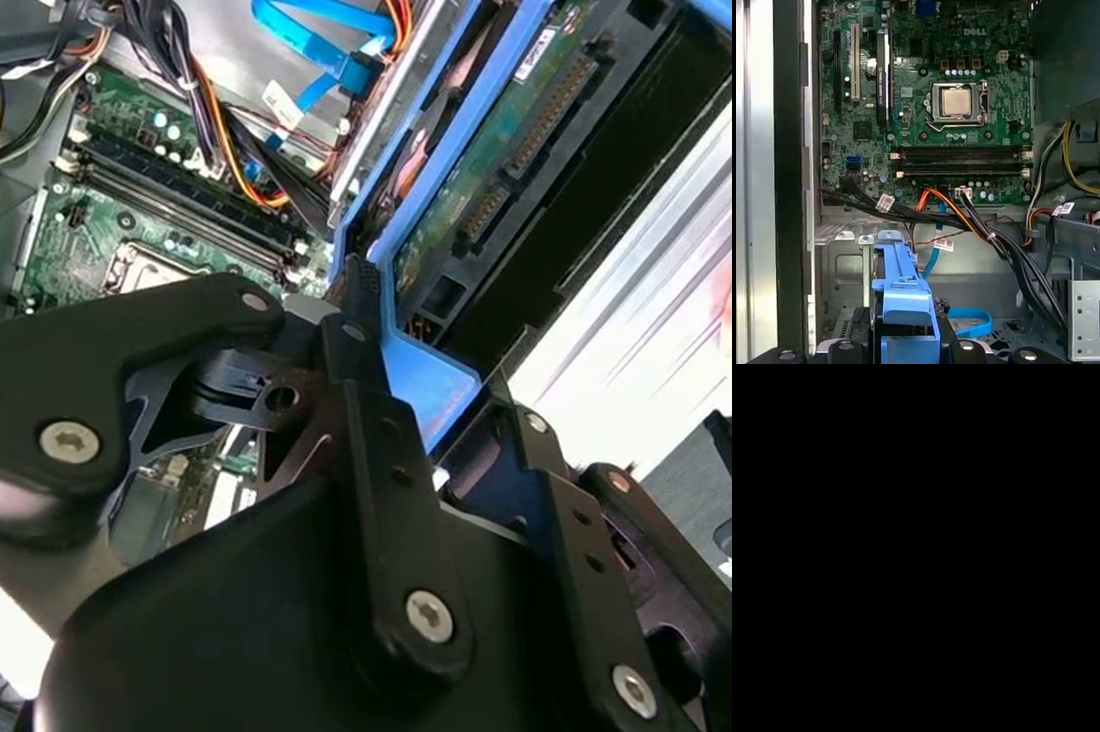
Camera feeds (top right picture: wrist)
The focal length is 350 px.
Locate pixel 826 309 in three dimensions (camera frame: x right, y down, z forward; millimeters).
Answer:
(-109, 153, 400)

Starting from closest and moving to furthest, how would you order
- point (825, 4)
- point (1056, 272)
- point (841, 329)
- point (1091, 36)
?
point (1091, 36) → point (841, 329) → point (825, 4) → point (1056, 272)

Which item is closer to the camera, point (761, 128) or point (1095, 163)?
point (761, 128)

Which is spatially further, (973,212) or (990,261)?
(990,261)

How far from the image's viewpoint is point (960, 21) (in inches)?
16.14

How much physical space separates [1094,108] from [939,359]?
11.71 inches

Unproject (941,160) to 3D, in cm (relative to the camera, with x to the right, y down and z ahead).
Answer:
(2.6, -2.4, 40.1)

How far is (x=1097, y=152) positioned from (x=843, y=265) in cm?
33.1

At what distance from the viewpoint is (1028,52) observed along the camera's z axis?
1.379 feet

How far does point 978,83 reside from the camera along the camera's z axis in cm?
40.9

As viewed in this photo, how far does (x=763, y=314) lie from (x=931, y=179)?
0.868 feet

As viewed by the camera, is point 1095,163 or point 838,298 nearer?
point 838,298

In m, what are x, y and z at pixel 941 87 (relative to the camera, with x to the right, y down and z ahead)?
(0.026, -0.109, 0.402)

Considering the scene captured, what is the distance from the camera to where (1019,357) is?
112mm

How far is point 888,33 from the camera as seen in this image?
0.34 meters

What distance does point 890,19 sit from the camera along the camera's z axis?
355mm

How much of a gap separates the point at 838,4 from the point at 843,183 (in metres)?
0.21

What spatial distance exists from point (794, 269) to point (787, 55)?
153 millimetres

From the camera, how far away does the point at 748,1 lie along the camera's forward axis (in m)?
0.40

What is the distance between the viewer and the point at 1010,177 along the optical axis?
411 mm

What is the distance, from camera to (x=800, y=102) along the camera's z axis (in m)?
0.24

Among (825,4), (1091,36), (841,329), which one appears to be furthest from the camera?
(825,4)

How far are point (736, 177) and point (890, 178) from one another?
0.19 m
